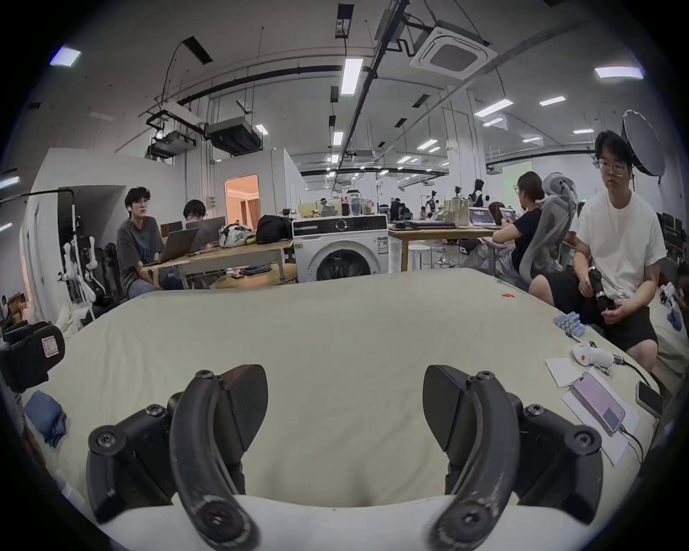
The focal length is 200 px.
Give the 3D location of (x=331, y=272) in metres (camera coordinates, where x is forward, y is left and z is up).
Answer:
(1.290, 0.084, 0.022)

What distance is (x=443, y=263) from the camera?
10.183ft

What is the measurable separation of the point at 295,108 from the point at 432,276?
777.9cm

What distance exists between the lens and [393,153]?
7.28 meters

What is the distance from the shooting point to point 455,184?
525.9 cm

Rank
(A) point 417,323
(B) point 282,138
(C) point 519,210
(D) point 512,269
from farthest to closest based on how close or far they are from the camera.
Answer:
1. (B) point 282,138
2. (C) point 519,210
3. (D) point 512,269
4. (A) point 417,323

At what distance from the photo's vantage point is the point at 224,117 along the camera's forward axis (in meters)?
4.32

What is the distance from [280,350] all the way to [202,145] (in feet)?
21.56

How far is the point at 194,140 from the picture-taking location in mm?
3766

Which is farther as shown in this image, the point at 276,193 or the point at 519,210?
the point at 276,193

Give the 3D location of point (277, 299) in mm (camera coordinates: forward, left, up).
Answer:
(756, 259, -92)

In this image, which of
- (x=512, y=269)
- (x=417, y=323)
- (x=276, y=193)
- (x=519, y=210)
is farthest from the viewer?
(x=276, y=193)

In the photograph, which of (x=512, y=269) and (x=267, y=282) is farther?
(x=267, y=282)

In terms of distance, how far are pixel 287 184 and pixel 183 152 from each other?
3.46 meters

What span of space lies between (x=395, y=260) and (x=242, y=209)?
5.75 m

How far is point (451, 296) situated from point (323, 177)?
788.3 centimetres

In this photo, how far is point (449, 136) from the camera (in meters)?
4.92

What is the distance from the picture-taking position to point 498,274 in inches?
47.41

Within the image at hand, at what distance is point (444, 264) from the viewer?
3.05 m

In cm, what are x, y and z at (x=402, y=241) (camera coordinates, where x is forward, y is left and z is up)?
(131.1, -38.4, 22.6)

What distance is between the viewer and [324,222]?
3.841 feet

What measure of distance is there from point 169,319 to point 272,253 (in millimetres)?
735
